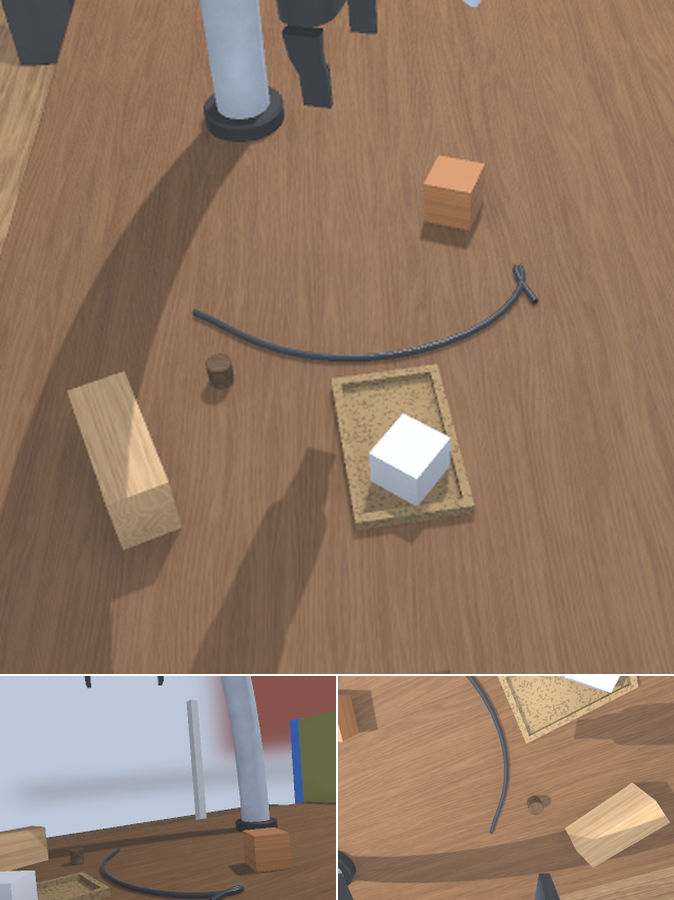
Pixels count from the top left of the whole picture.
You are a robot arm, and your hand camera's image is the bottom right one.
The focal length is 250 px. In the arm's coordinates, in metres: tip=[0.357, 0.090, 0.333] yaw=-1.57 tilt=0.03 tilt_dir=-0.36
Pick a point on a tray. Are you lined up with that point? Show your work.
Tray: at (554, 701)
Spot straight below the gripper: (467, 744)
Gap right in the image ≈ 0.117 m
Gap up in the image ≈ 0.056 m
Image right, in the arm's axes = (cos(yaw), sin(yaw)) = (cos(-1.57), sin(-1.57)) = (0.001, -1.000)
Image up, in the arm's axes = (-sin(yaw), cos(yaw)) = (1.000, 0.001)
Move = gap right × image right + gap up × image up = 0.117 × (0.001, -1.000) + 0.056 × (1.000, 0.001) = (0.056, -0.117) m
Goal = tip + move = (0.357, 0.090) + (0.056, -0.117) = (0.413, -0.027) m
Distance to move = √(0.056² + (-0.117)²) = 0.130 m
Lined up (within 0.02 m)? 0.130 ≥ 0.02, so no
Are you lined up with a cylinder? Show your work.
Cylinder: at (534, 805)
Spot straight below the gripper: (467, 744)
Gap right in the image ≈ 0.102 m
Gap up in the image ≈ -0.085 m
Image right, in the arm's axes = (cos(yaw), sin(yaw)) = (cos(-1.57), sin(-1.57)) = (0.001, -1.000)
Image up, in the arm's axes = (-sin(yaw), cos(yaw)) = (1.000, 0.001)
Move = gap right × image right + gap up × image up = 0.102 × (0.001, -1.000) + (-0.085) × (1.000, 0.001) = (-0.085, -0.102) m
Goal = tip + move = (0.357, 0.090) + (-0.085, -0.102) = (0.272, -0.012) m
Distance to move = √((-0.085)² + (-0.102)²) = 0.133 m
Lined up (within 0.02 m)? 0.133 ≥ 0.02, so no
